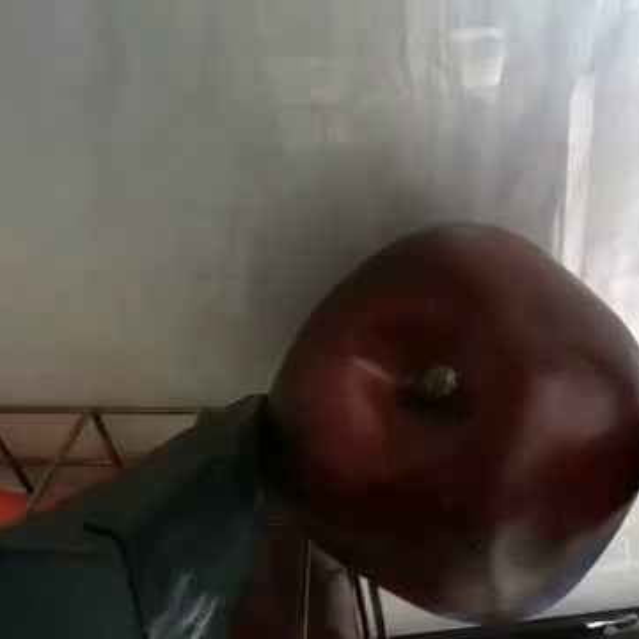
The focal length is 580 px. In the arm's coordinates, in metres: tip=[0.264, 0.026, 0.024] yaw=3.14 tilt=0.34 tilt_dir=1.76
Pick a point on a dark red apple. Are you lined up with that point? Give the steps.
Dark red apple: at (448, 338)
Spot straight below the gripper: (459, 424)
Error right in the image ~ -0.005 m
Error up in the image ~ 0.028 m
Image right, in the arm's axes = (cos(yaw), sin(yaw)) = (cos(3.14), sin(3.14)) = (-1.000, 0.002)
Image up, in the arm's axes = (-sin(yaw), cos(yaw)) = (-0.002, -1.000)
Move = error right * image right + error up * image up = -0.005 * (-1.000, 0.002) + 0.028 * (-0.002, -1.000) = (0.005, -0.028) m
Goal = tip + move = (0.264, 0.026) + (0.005, -0.028) = (0.269, -0.002) m
Distance to move = sqrt(0.005**2 + (-0.028)**2) = 0.028 m
Lined up (within 0.02 m)? 0.028 >= 0.02, so no
